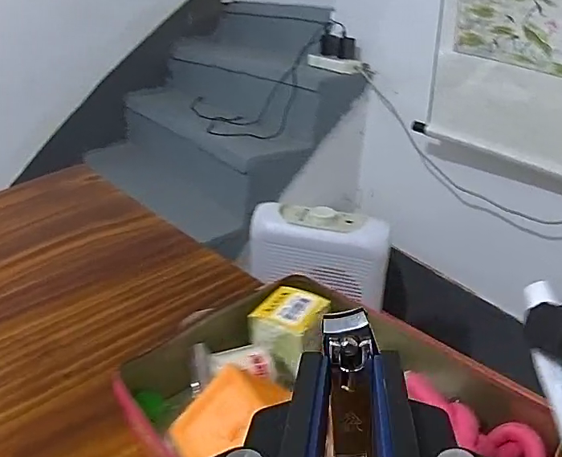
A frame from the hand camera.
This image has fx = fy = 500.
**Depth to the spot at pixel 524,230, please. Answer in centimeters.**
About 111.8 cm.

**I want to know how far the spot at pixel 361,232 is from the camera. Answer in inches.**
That's 30.7 in.

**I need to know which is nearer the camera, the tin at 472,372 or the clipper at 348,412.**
The clipper is the nearer one.

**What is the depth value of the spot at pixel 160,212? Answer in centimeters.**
Close to 147.0 cm.

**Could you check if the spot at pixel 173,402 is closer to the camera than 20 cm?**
Nope

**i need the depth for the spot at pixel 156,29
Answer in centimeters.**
Maybe 188.5 cm.

